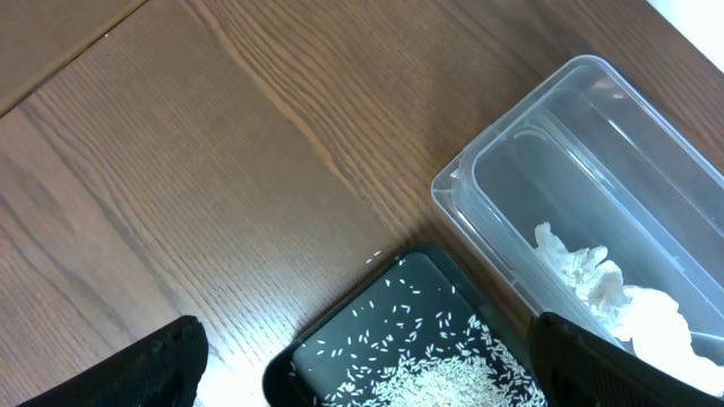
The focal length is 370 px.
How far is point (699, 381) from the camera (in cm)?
30.6
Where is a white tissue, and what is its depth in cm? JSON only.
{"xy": [635, 310], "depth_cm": 29.7}
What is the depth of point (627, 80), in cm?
36.5
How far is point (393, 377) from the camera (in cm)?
33.0
